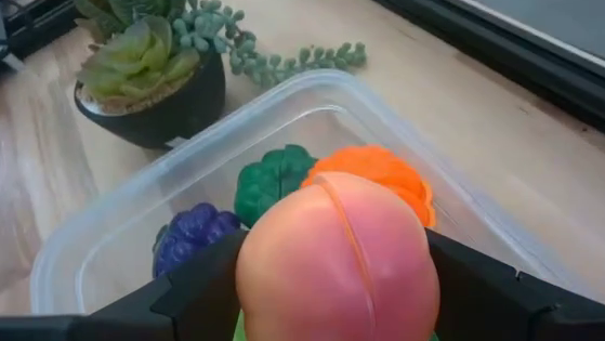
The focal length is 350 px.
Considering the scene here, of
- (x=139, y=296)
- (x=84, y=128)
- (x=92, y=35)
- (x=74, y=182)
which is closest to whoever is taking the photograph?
(x=139, y=296)

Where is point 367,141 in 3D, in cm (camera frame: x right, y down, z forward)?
(4.1, -1.8, 22.2)

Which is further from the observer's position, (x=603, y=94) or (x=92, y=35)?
(x=92, y=35)

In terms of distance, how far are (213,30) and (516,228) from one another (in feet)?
0.691

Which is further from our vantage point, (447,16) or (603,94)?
(447,16)

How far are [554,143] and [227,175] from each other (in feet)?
0.644

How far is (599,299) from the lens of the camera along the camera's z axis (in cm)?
15.5

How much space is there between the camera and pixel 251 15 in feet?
1.089

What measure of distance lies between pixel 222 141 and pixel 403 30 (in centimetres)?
18.0

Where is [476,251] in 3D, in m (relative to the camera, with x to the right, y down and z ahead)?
(0.042, 0.020, 0.085)

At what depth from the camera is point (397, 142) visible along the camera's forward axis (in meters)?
0.211

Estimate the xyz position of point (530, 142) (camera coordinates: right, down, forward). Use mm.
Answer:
(129, -16, 201)

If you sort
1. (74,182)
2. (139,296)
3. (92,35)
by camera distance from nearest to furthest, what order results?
(139,296), (92,35), (74,182)

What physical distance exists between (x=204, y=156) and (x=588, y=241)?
0.189 m

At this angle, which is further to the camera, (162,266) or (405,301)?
(162,266)

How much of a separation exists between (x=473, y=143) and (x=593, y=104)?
0.062 m

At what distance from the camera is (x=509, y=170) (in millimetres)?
195

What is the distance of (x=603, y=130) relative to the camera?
0.193m

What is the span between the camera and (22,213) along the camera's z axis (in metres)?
0.268

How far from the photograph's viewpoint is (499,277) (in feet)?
0.231

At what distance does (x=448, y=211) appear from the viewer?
0.191 meters

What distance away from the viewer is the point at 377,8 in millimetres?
294

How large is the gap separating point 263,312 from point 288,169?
9.6 cm
